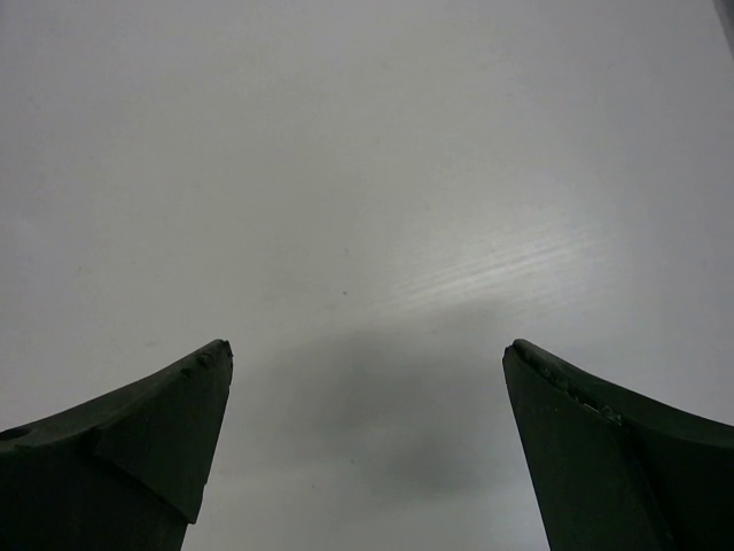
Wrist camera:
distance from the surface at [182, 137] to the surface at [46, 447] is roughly 29.0 centimeters
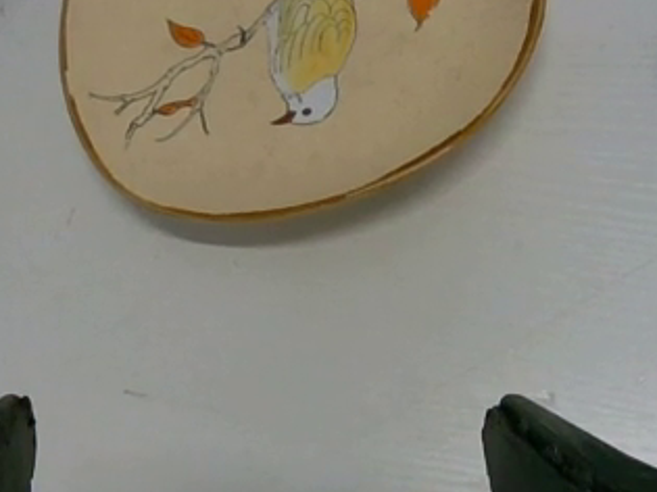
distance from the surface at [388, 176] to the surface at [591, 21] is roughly 10.1 centimeters
